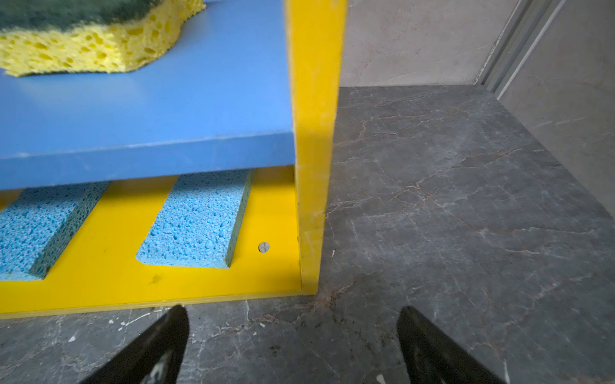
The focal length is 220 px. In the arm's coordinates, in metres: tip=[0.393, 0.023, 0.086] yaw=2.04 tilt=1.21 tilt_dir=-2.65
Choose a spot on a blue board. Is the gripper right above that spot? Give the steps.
Blue board: at (197, 112)
Where the gripper would land: (301, 347)
Gap right in the image ≈ -0.033 m
Gap up in the image ≈ 0.041 m
Image right, in the arm's axes = (cos(yaw), sin(yaw)) = (cos(2.04), sin(2.04)) = (-0.452, 0.892)
Image up, in the arm's axes = (-sin(yaw), cos(yaw)) = (-0.892, -0.452)
Move = gap right × image right + gap up × image up = -0.033 × (-0.452, 0.892) + 0.041 × (-0.892, -0.452) = (-0.022, -0.048) m
Goal = tip + move = (0.393, 0.023) + (-0.022, -0.048) = (0.371, -0.025) m
Distance to move = √((-0.022)² + (-0.048)²) = 0.053 m
Lined up (within 0.02 m)? 0.053 ≥ 0.02, so no
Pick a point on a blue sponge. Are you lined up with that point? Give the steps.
Blue sponge: at (193, 234)
Where the gripper would land: (301, 347)
Gap right in the image ≈ -0.090 m
Gap up in the image ≈ 0.070 m
Image right, in the arm's axes = (cos(yaw), sin(yaw)) = (cos(2.04), sin(2.04)) = (-0.452, 0.892)
Image up, in the arm's axes = (-sin(yaw), cos(yaw)) = (-0.892, -0.452)
Move = gap right × image right + gap up × image up = -0.090 × (-0.452, 0.892) + 0.070 × (-0.892, -0.452) = (-0.022, -0.112) m
Goal = tip + move = (0.393, 0.023) + (-0.022, -0.112) = (0.371, -0.089) m
Distance to move = √((-0.022)² + (-0.112)²) = 0.114 m
Lined up (within 0.02 m)? 0.114 ≥ 0.02, so no
